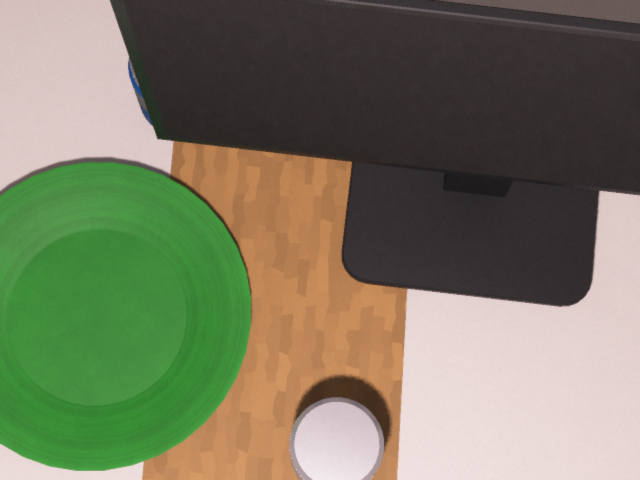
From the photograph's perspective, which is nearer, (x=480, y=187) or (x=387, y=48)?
(x=387, y=48)

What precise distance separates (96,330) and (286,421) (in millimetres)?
182

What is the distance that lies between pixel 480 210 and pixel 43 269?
15.20 inches

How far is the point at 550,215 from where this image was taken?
49.73 inches

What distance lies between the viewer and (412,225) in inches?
49.61

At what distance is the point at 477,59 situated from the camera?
0.920 m

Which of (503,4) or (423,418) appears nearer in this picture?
(423,418)

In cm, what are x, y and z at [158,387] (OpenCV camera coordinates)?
(-13.8, 12.6, 123.0)

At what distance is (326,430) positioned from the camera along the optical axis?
111.9 centimetres

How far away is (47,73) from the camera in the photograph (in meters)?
1.301

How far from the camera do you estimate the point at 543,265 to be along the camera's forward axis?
1253 mm

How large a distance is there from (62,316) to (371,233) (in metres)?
0.278

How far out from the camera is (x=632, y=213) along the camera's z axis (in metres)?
1.276

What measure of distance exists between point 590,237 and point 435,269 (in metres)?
0.139

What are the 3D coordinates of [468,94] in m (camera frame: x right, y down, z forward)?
(0.102, -0.100, 0.987)

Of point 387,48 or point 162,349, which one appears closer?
point 387,48

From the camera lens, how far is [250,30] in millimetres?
918
